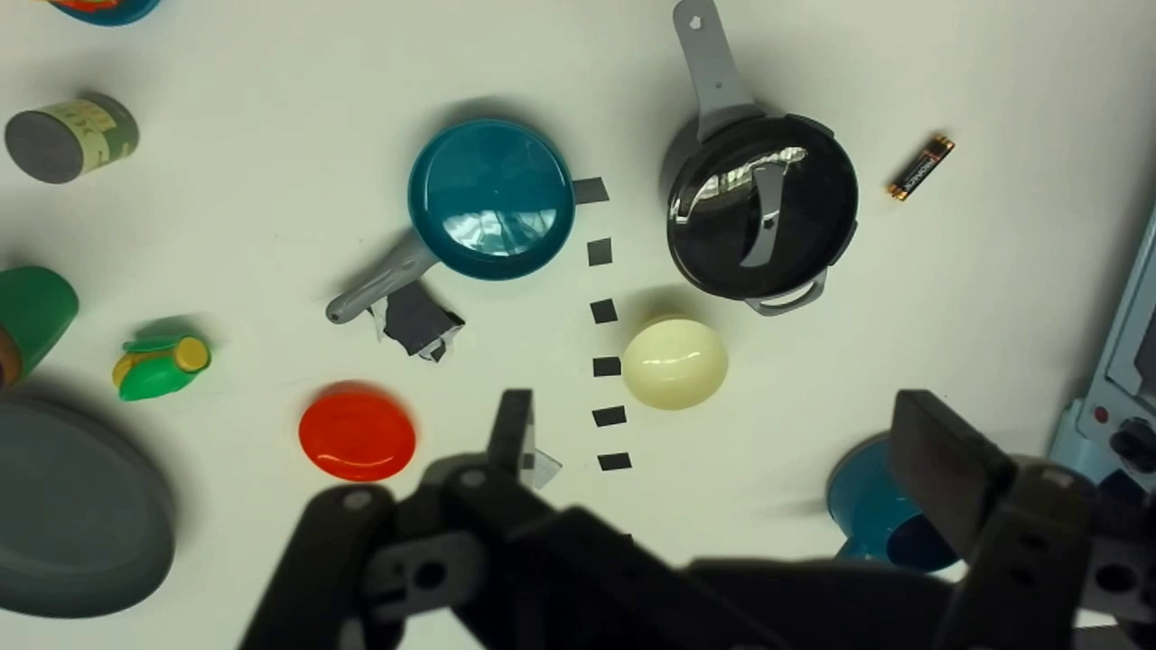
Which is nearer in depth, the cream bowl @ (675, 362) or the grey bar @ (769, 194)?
Closer: the grey bar
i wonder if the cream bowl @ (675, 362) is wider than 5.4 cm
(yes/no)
yes
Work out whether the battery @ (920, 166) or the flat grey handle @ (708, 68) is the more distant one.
The battery is further.
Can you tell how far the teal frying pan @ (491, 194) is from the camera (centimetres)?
Maybe 47.0 cm.
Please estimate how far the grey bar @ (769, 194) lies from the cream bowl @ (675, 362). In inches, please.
About 7.0 in apart.
